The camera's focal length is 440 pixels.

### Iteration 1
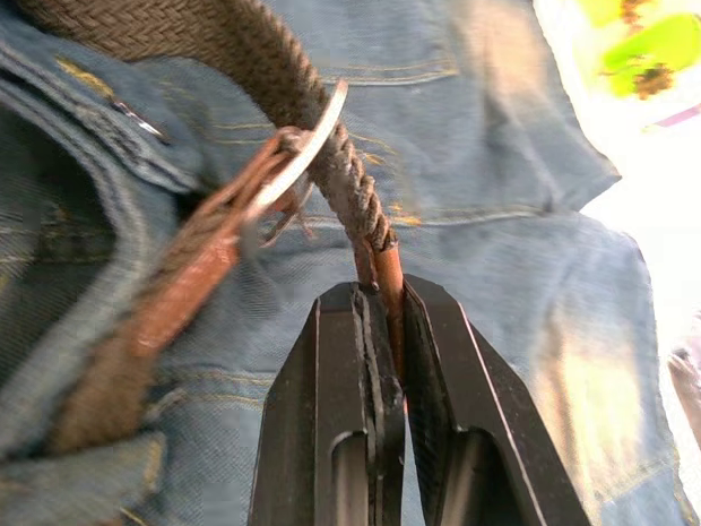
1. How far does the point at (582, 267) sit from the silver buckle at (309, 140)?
24.5 centimetres.
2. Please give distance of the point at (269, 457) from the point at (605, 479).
26.6 centimetres.
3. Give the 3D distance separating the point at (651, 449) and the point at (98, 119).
36.6 centimetres.

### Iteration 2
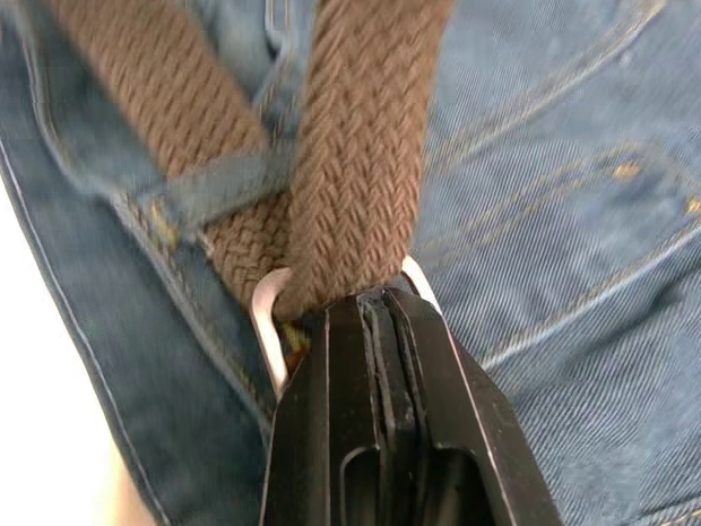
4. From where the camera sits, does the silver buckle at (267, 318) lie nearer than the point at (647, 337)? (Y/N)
Y.
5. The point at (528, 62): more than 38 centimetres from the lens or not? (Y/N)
N.

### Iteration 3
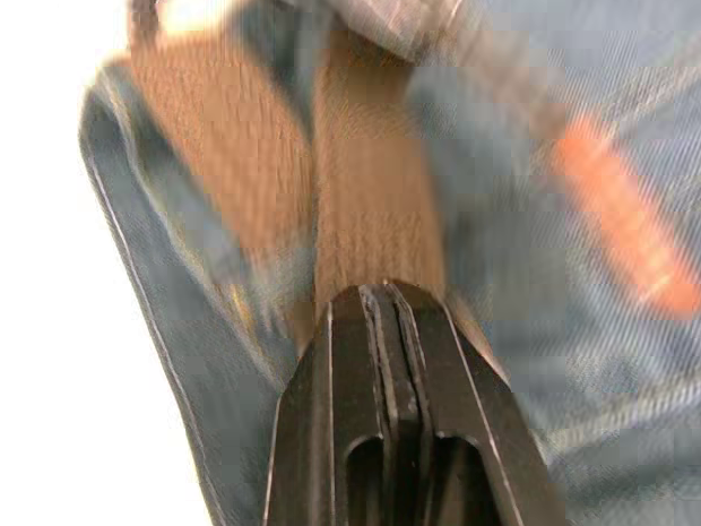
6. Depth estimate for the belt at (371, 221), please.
10.3 centimetres.
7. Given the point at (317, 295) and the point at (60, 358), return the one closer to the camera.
The point at (317, 295).
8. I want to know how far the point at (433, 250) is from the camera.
10.8 centimetres.
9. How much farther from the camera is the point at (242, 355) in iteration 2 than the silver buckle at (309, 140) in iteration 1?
2.1 centimetres.
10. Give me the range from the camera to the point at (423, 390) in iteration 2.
6.2 centimetres.
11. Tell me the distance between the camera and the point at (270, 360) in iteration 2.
8.5 centimetres.
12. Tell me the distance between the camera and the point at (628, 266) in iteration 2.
12.4 centimetres.
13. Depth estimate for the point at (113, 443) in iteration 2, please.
10.9 centimetres.
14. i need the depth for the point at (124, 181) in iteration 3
14.3 centimetres.
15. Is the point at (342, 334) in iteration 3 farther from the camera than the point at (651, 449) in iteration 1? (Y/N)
N.
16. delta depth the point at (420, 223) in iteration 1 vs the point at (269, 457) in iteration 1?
14.8 centimetres.
